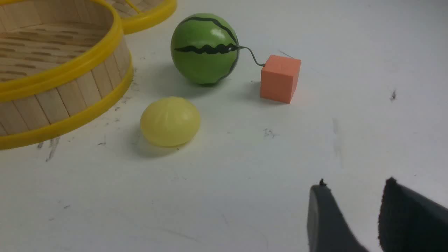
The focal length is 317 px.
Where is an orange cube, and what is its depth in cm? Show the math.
Position in the image: (280, 79)
Edge pixels: (275, 101), (282, 56)
Size in the image = sqrt((282 - 275)^2 + (101 - 56)^2) = 46 px
Actual size ≈ 5.0 cm
Distance = focal length * actual size / size in the image = 317 * 5.0 / 46 = 34.5 cm
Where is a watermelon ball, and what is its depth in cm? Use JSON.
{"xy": [204, 48], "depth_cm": 33.3}
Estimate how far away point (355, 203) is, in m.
0.26
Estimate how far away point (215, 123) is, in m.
0.33
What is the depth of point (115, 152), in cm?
30.8
